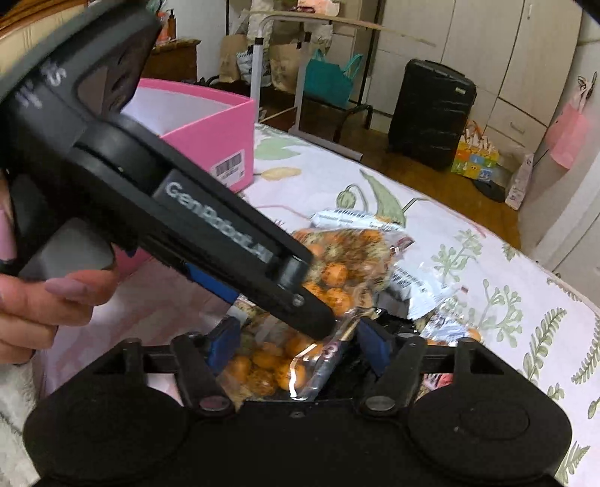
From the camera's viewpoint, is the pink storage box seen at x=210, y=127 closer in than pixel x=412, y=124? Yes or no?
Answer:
yes
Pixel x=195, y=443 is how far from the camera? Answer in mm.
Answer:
The distance between the lens and pixel x=195, y=443 is 44 mm.
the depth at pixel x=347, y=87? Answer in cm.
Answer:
From the viewpoint of this photo, pixel x=347, y=87 is 123.5 cm away.
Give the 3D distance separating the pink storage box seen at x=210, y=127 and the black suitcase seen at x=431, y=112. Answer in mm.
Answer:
Going straight from the pink storage box seen at x=210, y=127 to the black suitcase seen at x=431, y=112 covers 1270 mm.
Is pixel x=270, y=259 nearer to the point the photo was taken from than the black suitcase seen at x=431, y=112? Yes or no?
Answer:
yes
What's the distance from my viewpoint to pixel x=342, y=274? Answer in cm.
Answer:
Pixel x=342, y=274 is at a depth of 15.5 cm.
